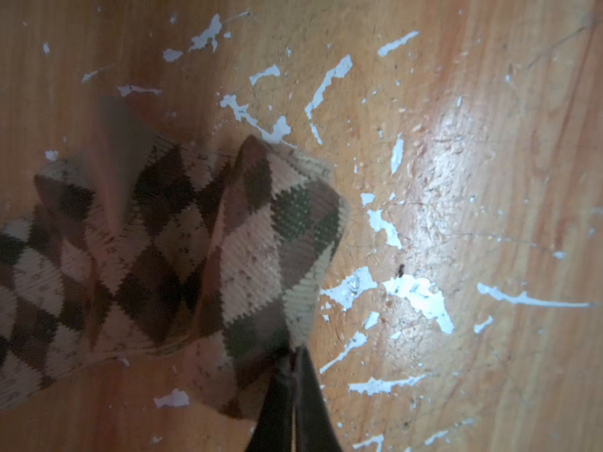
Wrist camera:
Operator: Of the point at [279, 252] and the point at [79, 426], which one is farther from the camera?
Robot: Probably the point at [79, 426].
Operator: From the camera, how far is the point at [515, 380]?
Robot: The camera is 12.9 cm from the point at [515, 380].
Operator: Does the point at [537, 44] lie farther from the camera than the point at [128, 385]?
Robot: No
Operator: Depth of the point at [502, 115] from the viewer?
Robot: Approximately 11.7 cm.
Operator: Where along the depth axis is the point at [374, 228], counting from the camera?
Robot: Roughly 12.4 cm from the viewpoint.
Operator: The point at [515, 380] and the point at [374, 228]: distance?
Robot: Around 9.7 cm.
